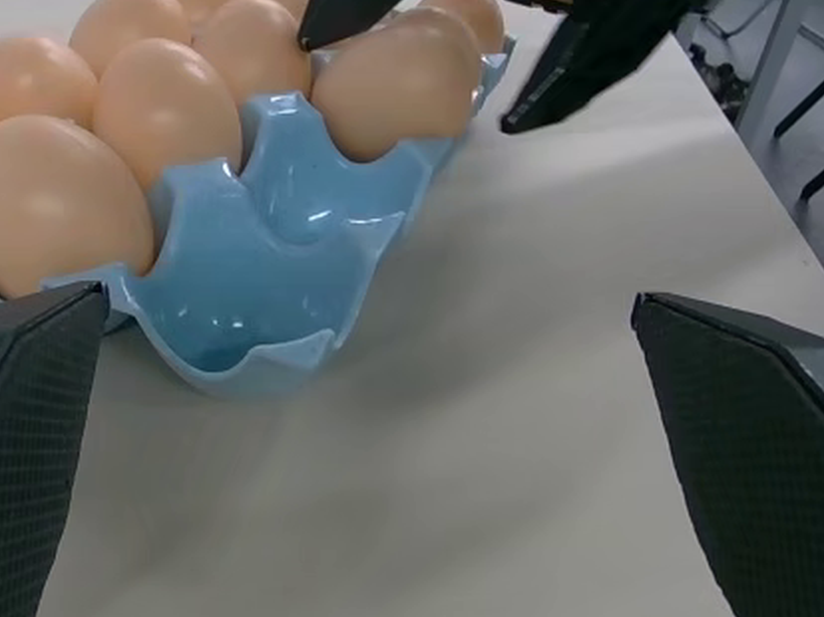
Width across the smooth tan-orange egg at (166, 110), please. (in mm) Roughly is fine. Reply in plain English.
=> I'd estimate 34 mm.
